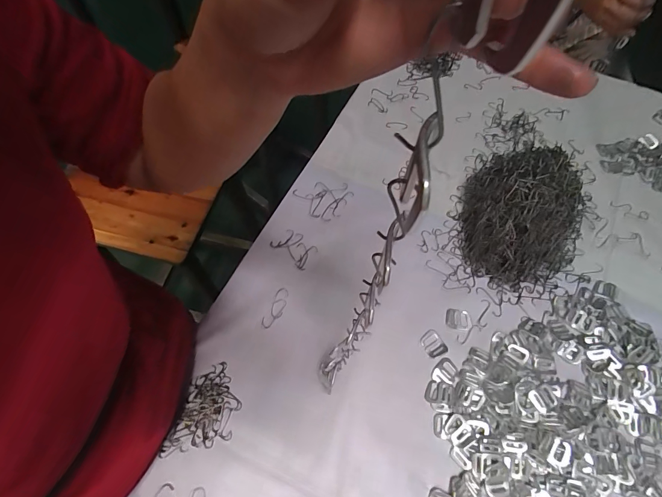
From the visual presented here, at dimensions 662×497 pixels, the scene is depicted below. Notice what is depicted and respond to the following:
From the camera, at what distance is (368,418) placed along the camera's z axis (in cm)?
43.7

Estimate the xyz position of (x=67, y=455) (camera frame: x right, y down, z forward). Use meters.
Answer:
(-0.207, 0.162, 0.296)

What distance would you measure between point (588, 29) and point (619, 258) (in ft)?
2.321

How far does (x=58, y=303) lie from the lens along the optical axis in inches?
8.44

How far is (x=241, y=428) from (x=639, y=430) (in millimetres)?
462

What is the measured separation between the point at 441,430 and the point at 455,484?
0.052 meters

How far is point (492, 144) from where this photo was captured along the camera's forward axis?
647 millimetres

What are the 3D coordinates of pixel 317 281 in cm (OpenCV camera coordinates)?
(-1.9, 4.5, 51.1)

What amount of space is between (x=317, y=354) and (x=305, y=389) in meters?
0.043

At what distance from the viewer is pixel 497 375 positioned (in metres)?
0.449

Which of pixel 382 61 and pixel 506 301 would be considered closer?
pixel 382 61

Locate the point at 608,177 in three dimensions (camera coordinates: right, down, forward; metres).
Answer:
(0.467, -0.119, 0.625)

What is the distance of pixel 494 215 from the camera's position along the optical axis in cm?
47.4

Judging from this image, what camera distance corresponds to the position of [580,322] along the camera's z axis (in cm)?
48.9

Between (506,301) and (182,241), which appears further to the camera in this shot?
(182,241)

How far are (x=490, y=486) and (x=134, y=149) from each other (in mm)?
464

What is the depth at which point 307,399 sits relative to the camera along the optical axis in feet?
1.463

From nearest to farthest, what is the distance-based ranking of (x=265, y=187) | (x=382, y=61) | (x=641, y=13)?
1. (x=382, y=61)
2. (x=641, y=13)
3. (x=265, y=187)

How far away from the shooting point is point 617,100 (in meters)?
0.692

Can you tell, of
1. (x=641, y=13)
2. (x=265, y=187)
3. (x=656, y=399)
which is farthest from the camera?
(x=265, y=187)

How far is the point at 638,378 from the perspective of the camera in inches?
17.62

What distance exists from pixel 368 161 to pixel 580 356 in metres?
0.402

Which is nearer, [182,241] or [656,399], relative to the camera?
[656,399]
